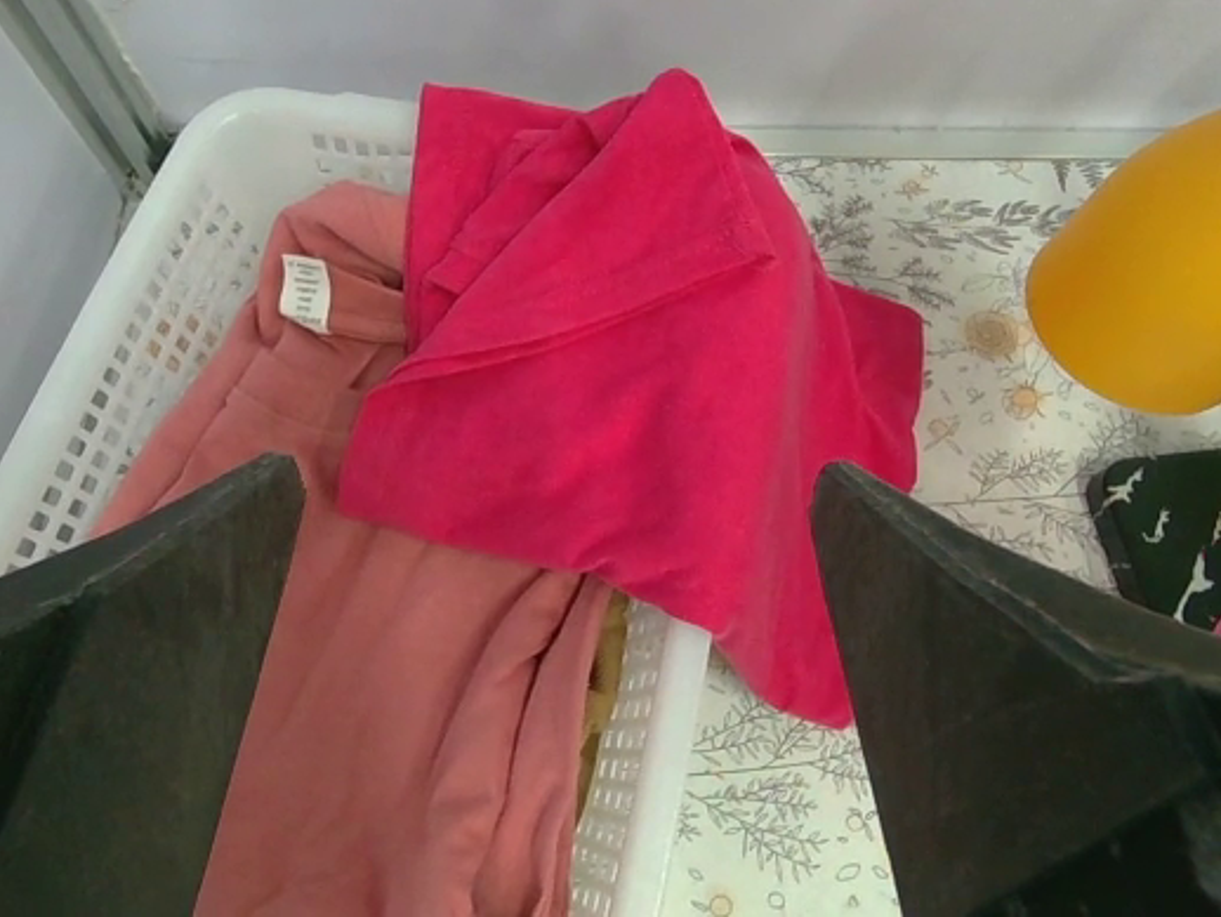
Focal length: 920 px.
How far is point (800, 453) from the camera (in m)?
0.379
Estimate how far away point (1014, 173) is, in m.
0.521
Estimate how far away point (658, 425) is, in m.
0.336
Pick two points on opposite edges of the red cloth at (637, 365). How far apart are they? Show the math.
Real size: about 24.5 cm
Edge pixels: (406, 304), (912, 439)
Size in the image = sqrt((912 - 406)^2 + (439 - 304)^2) = 524 px
